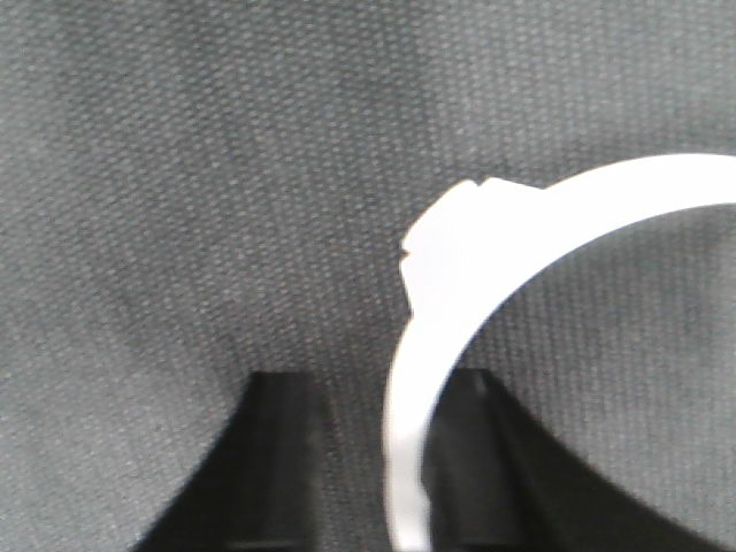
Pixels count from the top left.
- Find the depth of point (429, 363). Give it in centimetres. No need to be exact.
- 11 centimetres
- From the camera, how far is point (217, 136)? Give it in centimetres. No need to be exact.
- 12 centimetres
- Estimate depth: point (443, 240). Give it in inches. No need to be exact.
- 4 inches
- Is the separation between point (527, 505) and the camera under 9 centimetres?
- yep
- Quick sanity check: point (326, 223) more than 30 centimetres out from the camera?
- nope
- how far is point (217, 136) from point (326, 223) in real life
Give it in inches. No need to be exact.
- 1 inch
